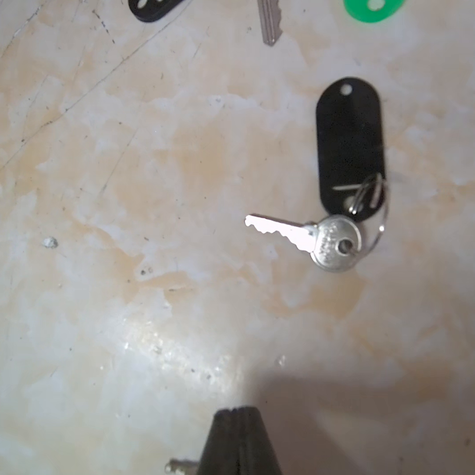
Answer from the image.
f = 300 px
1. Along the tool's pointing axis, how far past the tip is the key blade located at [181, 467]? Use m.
0.007 metres
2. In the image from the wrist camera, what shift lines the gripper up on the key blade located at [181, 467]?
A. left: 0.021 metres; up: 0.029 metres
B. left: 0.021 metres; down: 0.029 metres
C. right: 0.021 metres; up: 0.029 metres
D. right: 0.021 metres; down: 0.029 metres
B.
